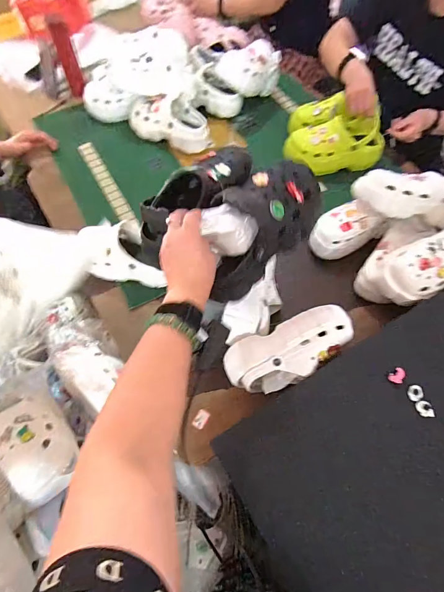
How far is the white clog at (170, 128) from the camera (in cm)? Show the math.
Edges: (129, 113), (211, 141)
Real size ≈ 26.4 cm
Size in the image = √((211 − 129)² + (141 − 113)²) = 87 px
Focal length ≈ 350 px
Depth = focal length × real size ÷ size in the image = 350 × 26.4 ÷ 87 = 106.2 cm
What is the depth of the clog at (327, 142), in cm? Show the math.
Edges: (282, 151), (384, 139)
Real size ≈ 28.6 cm
Size in the image = √((384 − 282)² + (151 − 139)²) = 103 px
Depth = focal length × real size ÷ size in the image = 350 × 28.6 ÷ 103 = 97.2 cm
